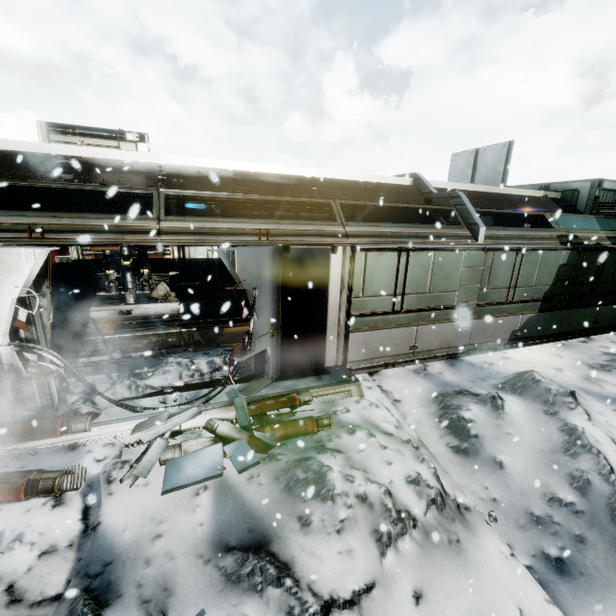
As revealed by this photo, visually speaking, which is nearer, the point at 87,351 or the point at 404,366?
the point at 404,366

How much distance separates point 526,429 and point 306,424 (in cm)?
390

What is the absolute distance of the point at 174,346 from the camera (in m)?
8.84

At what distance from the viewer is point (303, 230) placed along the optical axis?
6.25 meters

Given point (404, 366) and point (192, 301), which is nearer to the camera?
point (404, 366)

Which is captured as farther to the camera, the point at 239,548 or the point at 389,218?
the point at 389,218

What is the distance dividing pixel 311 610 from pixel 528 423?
4867 millimetres

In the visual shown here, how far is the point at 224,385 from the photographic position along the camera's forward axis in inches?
217

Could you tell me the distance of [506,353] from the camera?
8.57 meters

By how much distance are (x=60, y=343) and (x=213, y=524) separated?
7.90m

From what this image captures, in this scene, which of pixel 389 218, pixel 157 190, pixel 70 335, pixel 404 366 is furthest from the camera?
pixel 389 218

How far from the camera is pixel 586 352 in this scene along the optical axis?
349 inches

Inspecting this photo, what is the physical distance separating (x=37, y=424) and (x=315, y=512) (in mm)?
4188

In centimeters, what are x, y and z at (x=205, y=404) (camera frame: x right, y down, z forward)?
(-180, 170, 541)

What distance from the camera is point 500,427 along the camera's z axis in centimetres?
546

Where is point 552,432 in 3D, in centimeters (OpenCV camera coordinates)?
(422, 215, 530)

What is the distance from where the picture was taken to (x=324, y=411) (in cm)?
569

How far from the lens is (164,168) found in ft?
22.9

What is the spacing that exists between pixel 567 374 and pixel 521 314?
1844mm

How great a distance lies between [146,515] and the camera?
12.6 ft

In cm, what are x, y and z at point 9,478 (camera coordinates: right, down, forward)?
(-359, 205, 370)

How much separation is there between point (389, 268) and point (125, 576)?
6160mm

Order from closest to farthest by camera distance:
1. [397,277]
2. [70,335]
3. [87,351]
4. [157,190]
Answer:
1. [157,190]
2. [397,277]
3. [87,351]
4. [70,335]
